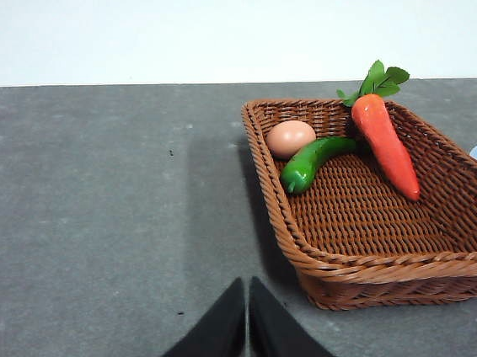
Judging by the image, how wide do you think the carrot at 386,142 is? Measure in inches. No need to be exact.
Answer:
About 1 inch
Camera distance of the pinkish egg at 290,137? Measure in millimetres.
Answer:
About 419 millimetres
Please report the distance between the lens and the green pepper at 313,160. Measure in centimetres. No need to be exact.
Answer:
About 38 centimetres
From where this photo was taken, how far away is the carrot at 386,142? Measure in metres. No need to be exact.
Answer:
About 0.40 metres
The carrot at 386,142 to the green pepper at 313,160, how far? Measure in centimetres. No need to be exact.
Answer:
About 8 centimetres
